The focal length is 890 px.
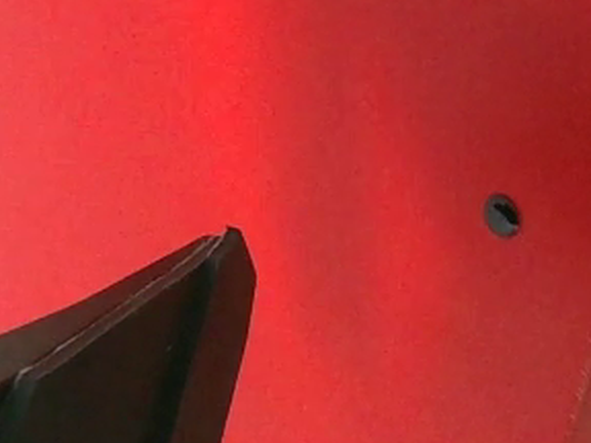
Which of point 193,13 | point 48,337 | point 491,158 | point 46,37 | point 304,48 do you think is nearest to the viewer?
point 48,337

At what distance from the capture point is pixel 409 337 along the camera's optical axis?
0.181 m

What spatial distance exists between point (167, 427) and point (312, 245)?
0.249 feet

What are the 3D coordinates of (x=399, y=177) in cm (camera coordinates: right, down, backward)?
(2.0, -0.8, -16.9)

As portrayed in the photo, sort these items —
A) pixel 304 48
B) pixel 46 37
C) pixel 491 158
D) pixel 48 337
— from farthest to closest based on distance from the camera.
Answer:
pixel 46 37 → pixel 304 48 → pixel 491 158 → pixel 48 337

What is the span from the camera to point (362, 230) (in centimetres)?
18.1

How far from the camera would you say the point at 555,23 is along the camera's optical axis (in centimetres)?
13.2

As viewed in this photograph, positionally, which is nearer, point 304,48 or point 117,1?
point 304,48

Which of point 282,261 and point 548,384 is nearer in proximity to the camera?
point 548,384

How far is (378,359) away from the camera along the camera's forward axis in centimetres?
19.0

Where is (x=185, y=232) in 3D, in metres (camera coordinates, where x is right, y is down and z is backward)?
(-0.025, 0.002, -0.226)

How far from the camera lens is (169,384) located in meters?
0.124

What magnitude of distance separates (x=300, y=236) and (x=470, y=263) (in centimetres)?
4.5

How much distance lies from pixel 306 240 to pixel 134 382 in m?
0.084

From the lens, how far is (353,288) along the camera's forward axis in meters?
0.188

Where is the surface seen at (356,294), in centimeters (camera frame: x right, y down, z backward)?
(1.3, 1.5, -18.8)

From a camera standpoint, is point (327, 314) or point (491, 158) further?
point (327, 314)

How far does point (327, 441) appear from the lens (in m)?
0.212

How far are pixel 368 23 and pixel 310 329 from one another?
73 mm

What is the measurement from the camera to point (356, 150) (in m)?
0.175

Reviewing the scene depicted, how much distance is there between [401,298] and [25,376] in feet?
0.318

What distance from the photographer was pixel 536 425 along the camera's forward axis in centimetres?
16.5

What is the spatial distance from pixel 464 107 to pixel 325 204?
0.045 meters
